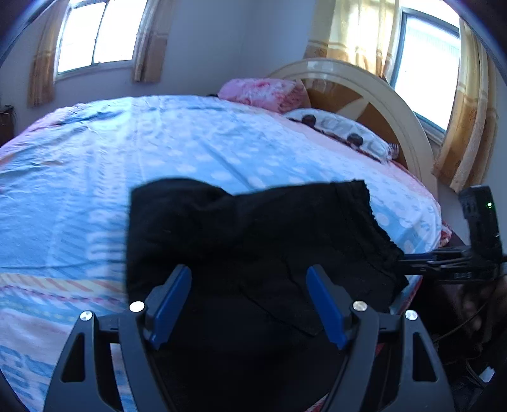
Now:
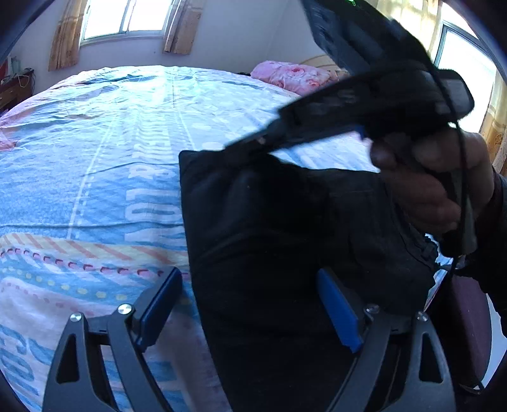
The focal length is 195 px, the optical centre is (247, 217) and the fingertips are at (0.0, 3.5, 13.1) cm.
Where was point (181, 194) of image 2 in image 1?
[129, 233]
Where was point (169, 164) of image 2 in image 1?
[122, 206]
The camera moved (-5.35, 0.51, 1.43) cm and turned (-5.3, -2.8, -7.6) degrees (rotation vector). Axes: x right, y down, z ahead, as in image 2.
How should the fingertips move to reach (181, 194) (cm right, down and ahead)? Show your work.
Same point in image 1: (129, 233)
Lens distortion: too large to triangulate
Depth ≈ 15.0 cm
Right of the camera ≈ -5.3 cm
Down from the camera ≈ -1.8 cm
From the fingertips = (right, down, depth) − fingertips = (-5.3, -1.8, 15.0) − (0.0, 3.5, 13.1) = (-5.3, -5.3, 1.9) cm
Would closing now pinch that exact spot? no
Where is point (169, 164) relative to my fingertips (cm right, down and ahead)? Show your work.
Same point in image 1: (122, 206)
Lens distortion: too large to triangulate
Depth ≈ 18.6 cm
Right of the camera ≈ -8.2 cm
Down from the camera ≈ -5.5 cm
From the fingertips = (right, down, depth) − fingertips = (-8.2, -5.5, 18.6) − (0.0, 3.5, 13.1) = (-8.2, -9.0, 5.5) cm
Would closing now pinch that exact spot? no
